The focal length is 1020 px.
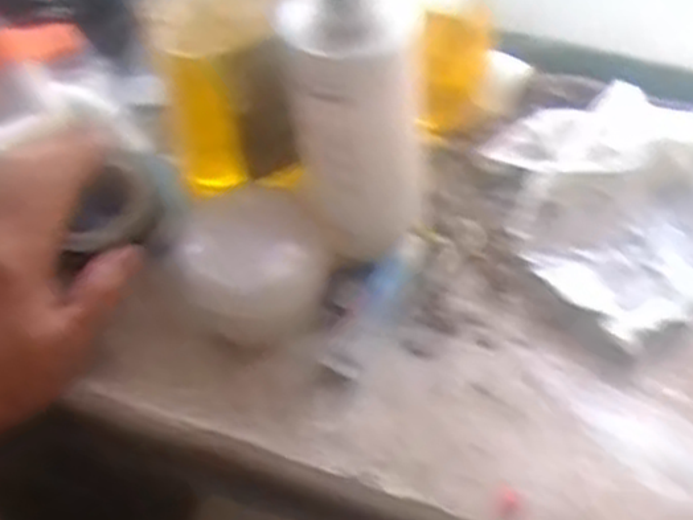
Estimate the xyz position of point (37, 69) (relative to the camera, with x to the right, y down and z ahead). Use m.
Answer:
(-0.167, -0.103, 0.553)

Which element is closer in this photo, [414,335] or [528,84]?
[414,335]

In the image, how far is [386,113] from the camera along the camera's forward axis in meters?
0.456

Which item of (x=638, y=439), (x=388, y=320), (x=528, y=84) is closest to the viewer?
(x=638, y=439)

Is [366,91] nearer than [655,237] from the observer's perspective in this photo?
Yes

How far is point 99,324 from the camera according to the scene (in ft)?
1.570

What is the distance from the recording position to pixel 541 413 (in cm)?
43.8

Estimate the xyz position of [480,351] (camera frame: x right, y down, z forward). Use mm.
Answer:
(62, 42, 467)

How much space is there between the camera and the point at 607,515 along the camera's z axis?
0.416 m

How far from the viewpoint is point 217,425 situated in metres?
0.462

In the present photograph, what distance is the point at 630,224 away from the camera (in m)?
0.480

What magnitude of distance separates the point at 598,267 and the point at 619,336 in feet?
0.124

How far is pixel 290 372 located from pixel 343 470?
2.30 inches

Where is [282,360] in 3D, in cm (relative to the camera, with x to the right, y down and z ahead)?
(-3.0, 4.7, 48.0)

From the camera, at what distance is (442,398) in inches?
17.74

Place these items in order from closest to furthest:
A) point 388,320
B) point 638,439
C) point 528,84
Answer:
1. point 638,439
2. point 388,320
3. point 528,84

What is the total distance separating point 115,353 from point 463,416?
0.166m

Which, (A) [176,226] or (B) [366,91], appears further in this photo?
(A) [176,226]

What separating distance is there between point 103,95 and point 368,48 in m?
0.202

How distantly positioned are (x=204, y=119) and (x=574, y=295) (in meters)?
0.194

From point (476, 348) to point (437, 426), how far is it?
0.145 feet

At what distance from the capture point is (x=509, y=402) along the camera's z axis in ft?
1.461

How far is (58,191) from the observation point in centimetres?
49.4
